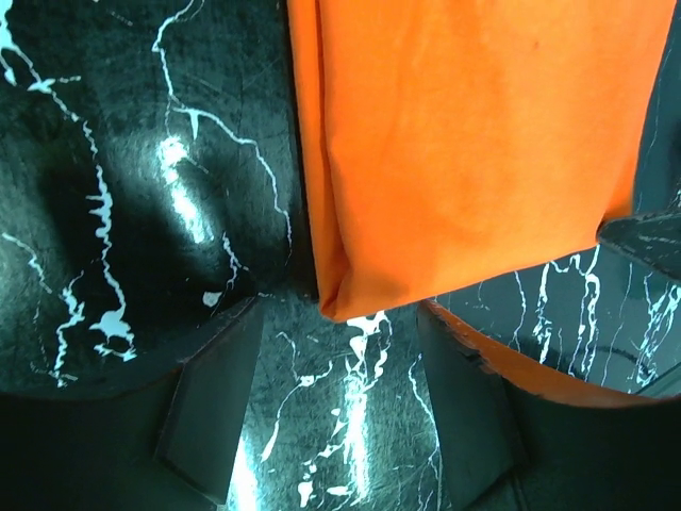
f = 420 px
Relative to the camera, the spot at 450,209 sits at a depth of 16 cm.
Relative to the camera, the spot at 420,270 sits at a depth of 16 cm.
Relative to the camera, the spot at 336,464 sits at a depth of 20 cm.
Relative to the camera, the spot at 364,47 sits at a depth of 13 cm.
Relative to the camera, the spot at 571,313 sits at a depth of 27 cm.
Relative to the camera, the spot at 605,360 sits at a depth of 32 cm.
